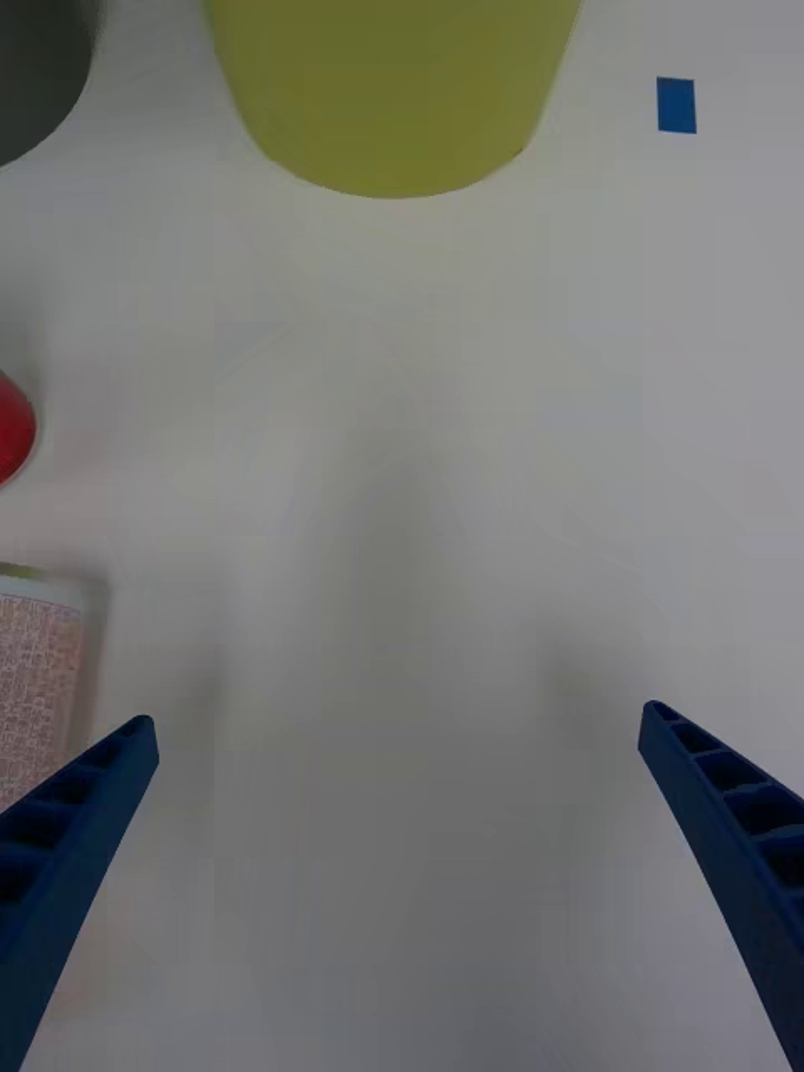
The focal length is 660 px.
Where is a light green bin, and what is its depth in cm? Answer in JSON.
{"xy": [394, 84], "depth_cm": 24.9}
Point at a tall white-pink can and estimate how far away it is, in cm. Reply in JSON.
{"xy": [34, 670], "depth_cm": 19.1}
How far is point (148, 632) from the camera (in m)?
0.234
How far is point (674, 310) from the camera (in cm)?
28.6
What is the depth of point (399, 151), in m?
0.279
